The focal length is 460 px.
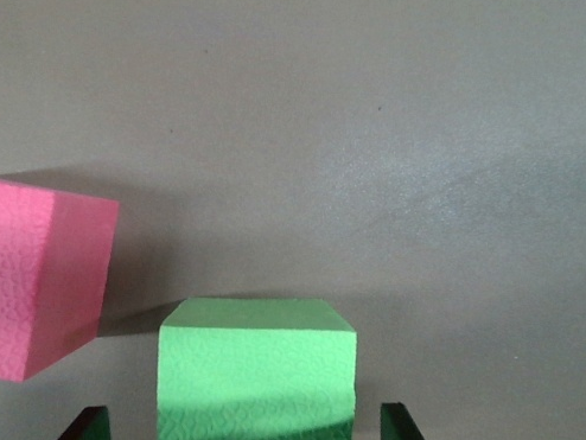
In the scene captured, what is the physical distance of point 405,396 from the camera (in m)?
0.20

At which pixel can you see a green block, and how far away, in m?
[254, 415], 0.137 m

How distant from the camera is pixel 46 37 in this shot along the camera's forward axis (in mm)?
196

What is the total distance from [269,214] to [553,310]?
131mm

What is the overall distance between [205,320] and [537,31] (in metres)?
0.19

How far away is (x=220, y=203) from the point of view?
197 mm

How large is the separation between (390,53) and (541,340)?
5.57 inches

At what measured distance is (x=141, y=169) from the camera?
19.6cm

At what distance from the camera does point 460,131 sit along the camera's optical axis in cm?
20.3

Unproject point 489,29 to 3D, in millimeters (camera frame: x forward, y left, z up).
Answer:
(205, -85, 82)

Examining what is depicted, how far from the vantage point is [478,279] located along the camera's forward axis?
0.660 ft

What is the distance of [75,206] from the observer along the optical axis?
153 millimetres

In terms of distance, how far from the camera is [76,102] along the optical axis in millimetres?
196

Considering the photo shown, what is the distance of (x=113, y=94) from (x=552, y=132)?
0.19 meters

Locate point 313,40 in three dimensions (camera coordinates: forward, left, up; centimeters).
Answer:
(20.1, -0.9, 7.7)
